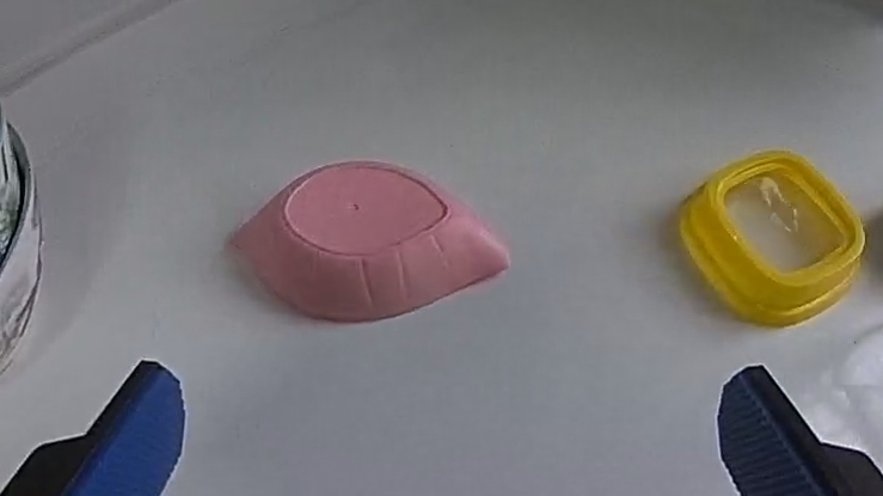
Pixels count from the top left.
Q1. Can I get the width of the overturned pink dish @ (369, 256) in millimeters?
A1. 78

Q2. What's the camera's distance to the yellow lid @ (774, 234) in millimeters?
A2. 275

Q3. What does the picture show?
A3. An upside-down pink dish and a yellow-rimmed item with a clear centre sit on a pale surface between two dark gripper fingers.

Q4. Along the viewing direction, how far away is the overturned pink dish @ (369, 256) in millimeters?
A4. 238

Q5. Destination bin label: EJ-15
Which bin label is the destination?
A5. The destination bin label is EJ-15.

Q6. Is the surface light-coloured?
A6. Yes, the surface is a pale whitish grey.

